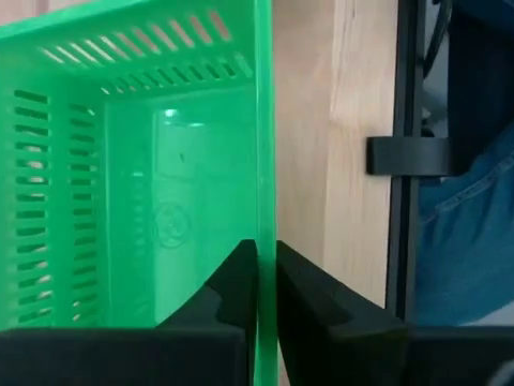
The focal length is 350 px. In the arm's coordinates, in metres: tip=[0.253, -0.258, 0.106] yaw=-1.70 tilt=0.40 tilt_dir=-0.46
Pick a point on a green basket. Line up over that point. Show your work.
Green basket: pixel (126, 84)
Where the gripper would land: (223, 231)
Error right in the picture ≈ -0.053 m
Error up in the picture ≈ 0.076 m
Picture right, in the arm's axes = (cos(yaw), sin(yaw)) = (cos(-1.70), sin(-1.70)) = (-0.129, -0.992)
Picture up, in the arm's axes = (-sin(yaw), cos(yaw)) = (0.992, -0.129)
Move = error right × picture right + error up × picture up = -0.053 × (-0.129, -0.992) + 0.076 × (0.992, -0.129) = (0.082, 0.043) m
Goal = tip + move = (0.253, -0.258) + (0.082, 0.043) = (0.335, -0.215) m
Distance to move = √(0.082² + 0.043²) = 0.093 m
Lined up already (within 0.02 m)? 0.093 ≥ 0.02, so no
